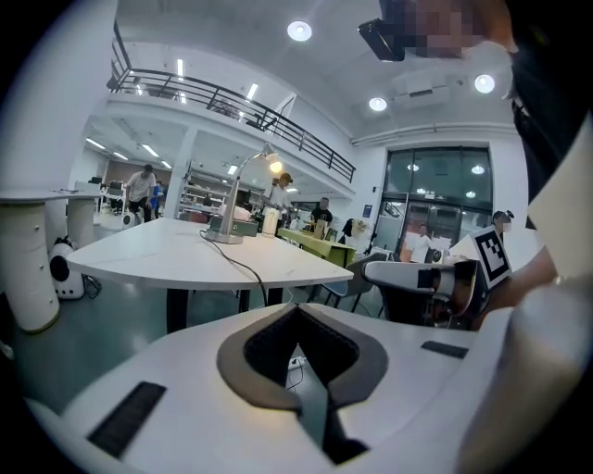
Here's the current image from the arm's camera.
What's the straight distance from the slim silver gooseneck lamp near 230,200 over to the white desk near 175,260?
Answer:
Roughly 1.1 feet
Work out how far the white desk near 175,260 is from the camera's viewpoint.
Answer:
Roughly 0.7 feet
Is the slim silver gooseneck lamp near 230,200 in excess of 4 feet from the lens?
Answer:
Nope
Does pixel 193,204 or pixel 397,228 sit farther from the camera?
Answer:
Pixel 397,228
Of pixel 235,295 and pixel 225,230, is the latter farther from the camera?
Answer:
Nope
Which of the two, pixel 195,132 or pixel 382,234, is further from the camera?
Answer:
Pixel 382,234
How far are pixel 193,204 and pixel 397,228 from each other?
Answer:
Roughly 18.5 feet
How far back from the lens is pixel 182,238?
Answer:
Roughly 1.2 feet
